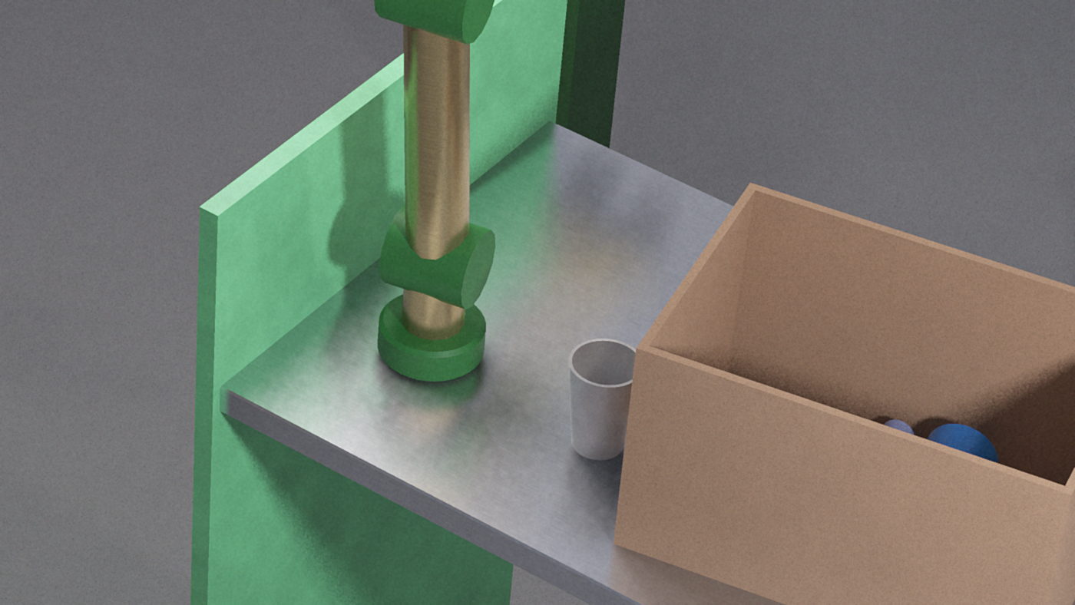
| camera-to-cup located at (600, 396) distance | 3.3 m |
| nearer item, pixel (383, 55) vs pixel (687, 388) | pixel (687, 388) |
| depth of pixel (1066, 590) | 3.2 m |
| measured depth of pixel (829, 200) | 5.3 m |
| straight-line distance the cup located at (600, 396) to pixel (874, 214) | 2.0 m |
| distance from camera to pixel (1026, 278) | 3.3 m |
| straight-line distance pixel (687, 388) to pixel (1066, 590) | 0.4 m |
| pixel (230, 127) depth estimate | 5.3 m |
